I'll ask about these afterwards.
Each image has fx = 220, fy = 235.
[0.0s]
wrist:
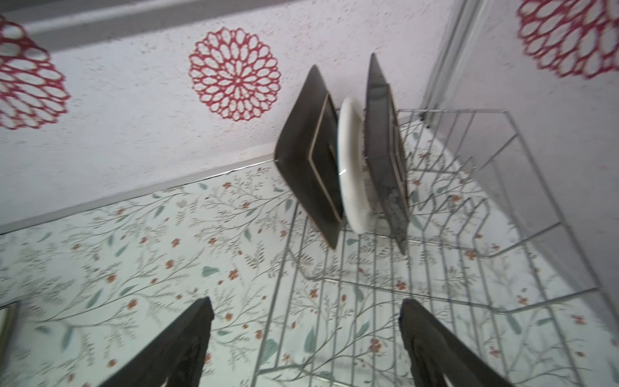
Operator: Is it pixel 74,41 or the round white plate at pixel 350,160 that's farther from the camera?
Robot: pixel 74,41
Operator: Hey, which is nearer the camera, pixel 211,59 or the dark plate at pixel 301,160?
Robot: dark plate at pixel 301,160
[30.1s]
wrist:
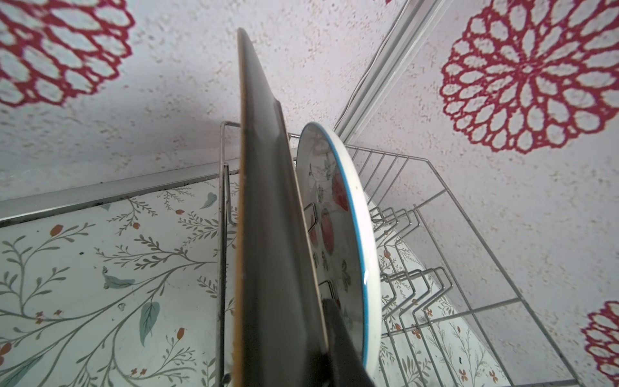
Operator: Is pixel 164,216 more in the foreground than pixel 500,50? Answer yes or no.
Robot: Yes
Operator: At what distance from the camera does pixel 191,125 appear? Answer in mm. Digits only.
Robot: 293
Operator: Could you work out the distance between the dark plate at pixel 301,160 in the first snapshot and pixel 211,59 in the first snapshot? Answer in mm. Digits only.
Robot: 294
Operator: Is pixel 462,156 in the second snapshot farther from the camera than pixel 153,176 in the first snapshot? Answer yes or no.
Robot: No
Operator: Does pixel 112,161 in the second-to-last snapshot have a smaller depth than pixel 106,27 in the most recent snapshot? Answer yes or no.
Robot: No
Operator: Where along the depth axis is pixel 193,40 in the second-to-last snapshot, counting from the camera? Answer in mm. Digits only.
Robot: 361
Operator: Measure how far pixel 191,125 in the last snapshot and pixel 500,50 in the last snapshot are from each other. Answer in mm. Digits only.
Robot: 443
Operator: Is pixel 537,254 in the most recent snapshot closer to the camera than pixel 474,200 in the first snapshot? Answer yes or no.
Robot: Yes
